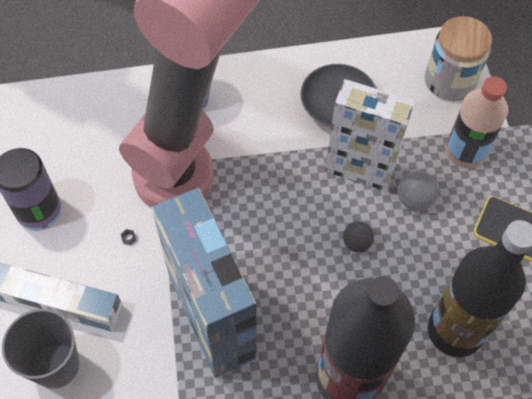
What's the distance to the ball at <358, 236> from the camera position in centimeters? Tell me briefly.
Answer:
Roughly 109.4 cm from the viewpoint.
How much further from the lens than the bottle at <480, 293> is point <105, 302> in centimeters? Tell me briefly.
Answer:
15.8 cm more distance.
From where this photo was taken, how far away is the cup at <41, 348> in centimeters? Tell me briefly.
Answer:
I'd estimate 105.3 cm.
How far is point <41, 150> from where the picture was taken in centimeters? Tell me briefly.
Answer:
It's roughly 119.9 cm from the lens.
